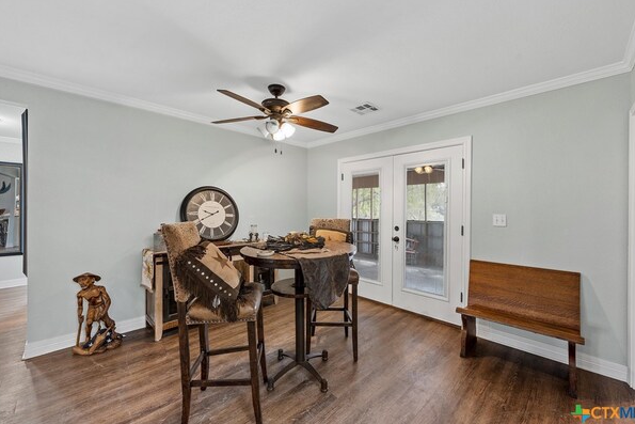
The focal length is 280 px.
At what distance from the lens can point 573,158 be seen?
8.03ft

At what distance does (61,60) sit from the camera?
230 cm

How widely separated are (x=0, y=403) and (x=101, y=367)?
564 mm

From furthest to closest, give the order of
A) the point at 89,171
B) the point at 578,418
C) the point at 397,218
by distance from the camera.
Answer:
the point at 397,218 > the point at 89,171 > the point at 578,418

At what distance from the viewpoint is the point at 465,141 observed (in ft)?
10.2

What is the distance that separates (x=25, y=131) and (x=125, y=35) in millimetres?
1668

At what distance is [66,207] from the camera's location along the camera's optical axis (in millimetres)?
2779

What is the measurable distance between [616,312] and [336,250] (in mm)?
2336

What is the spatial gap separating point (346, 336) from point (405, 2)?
2.88 metres

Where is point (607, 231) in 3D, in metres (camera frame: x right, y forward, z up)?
(2.42, 2.30, -0.16)

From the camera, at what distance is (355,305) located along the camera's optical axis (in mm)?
2472

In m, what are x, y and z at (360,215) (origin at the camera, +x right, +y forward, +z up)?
(0.65, 4.24, -0.04)

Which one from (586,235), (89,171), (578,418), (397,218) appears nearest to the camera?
(578,418)

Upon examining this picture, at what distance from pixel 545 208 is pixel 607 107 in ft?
3.08

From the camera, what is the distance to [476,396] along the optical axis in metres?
2.02

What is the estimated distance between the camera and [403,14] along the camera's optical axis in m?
1.70

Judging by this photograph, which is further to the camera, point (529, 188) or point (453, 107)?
point (453, 107)

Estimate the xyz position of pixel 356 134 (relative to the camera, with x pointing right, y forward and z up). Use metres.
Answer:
(0.60, 4.21, 1.18)

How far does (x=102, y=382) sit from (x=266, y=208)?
276cm

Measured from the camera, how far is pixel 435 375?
2283mm

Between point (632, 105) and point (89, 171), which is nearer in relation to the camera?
point (632, 105)

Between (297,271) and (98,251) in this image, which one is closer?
(297,271)

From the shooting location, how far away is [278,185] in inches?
181
